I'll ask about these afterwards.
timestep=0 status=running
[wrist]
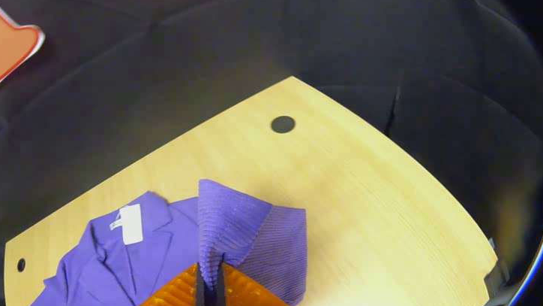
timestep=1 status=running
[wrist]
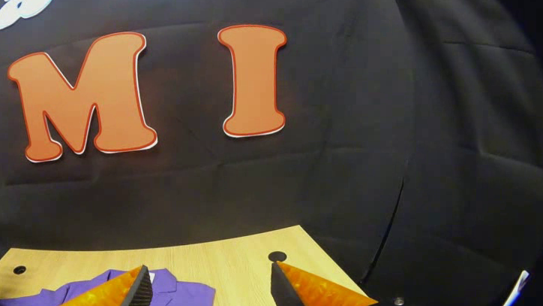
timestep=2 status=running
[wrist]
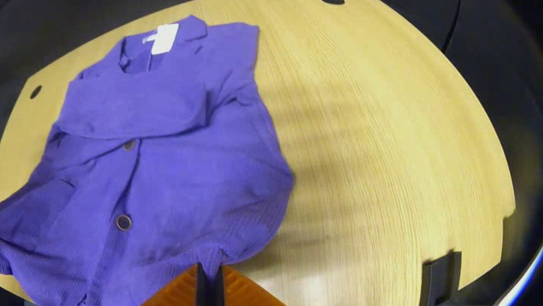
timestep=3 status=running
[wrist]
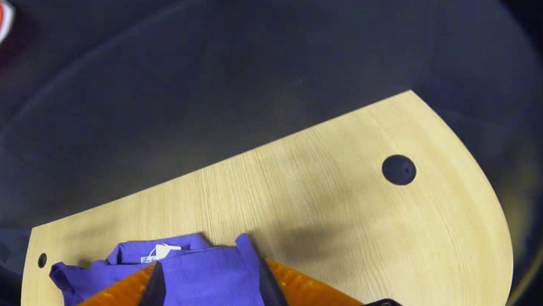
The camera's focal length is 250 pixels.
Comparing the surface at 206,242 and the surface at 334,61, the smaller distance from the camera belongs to the surface at 334,61.
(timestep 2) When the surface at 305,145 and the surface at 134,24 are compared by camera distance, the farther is the surface at 134,24.
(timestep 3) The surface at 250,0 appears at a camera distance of 6.7 inches.
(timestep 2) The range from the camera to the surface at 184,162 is 10.5 inches.
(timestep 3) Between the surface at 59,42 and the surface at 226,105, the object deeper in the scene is the surface at 226,105.
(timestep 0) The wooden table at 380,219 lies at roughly 13.8 inches from the camera.
